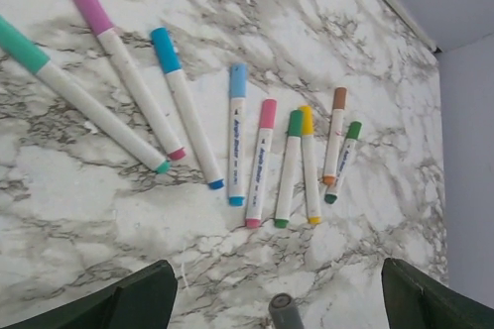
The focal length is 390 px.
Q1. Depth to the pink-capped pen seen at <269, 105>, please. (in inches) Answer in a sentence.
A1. Seen from the camera, the pink-capped pen seen at <269, 105> lies at a depth of 14.2 inches.

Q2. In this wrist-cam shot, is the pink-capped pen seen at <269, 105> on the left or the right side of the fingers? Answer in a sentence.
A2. Relative to the end effector, the pink-capped pen seen at <269, 105> falls on the left.

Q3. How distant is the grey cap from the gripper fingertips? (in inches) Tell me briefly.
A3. Distance from the fingertips to the grey cap: 1.0 inches.

